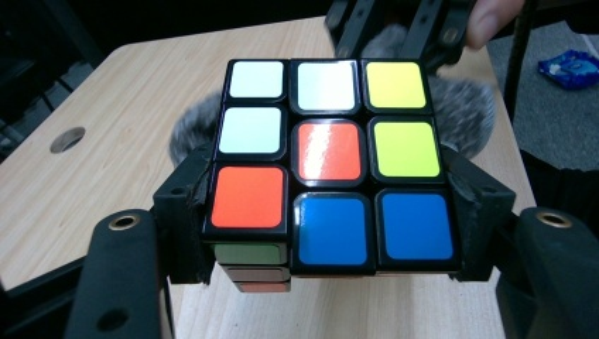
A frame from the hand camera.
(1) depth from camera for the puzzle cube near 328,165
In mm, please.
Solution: Its depth is about 88 millimetres.
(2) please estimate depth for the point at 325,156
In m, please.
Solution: 0.089 metres, roughly.
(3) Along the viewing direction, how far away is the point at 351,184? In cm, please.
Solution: 8.6 centimetres.
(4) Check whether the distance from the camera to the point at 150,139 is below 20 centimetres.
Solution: Nope.
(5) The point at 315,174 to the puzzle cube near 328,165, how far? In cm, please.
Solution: About 0.4 centimetres apart.
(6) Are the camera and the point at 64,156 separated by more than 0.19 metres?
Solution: Yep.
